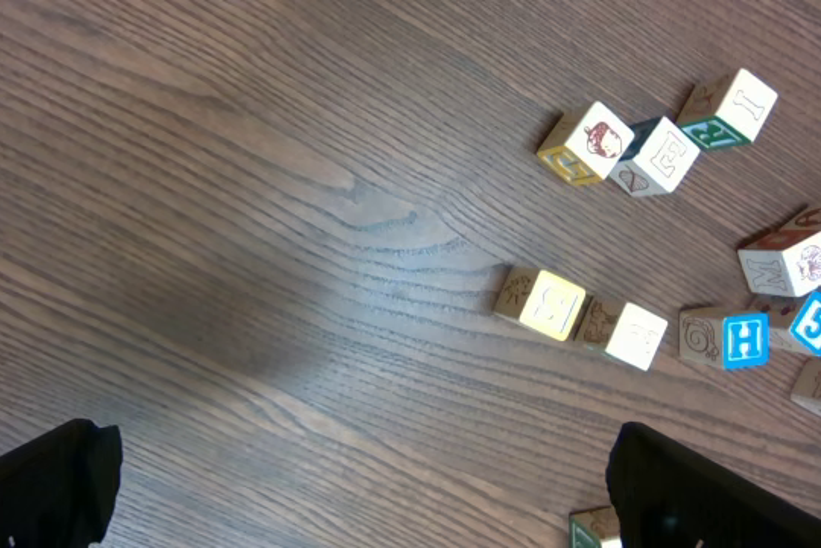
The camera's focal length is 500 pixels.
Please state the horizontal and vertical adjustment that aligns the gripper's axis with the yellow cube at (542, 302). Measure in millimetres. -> right 104 millimeters / down 55 millimeters
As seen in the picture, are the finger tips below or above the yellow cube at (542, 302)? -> below
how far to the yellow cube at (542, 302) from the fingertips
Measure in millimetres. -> about 197 millimeters
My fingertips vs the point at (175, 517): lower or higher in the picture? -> higher
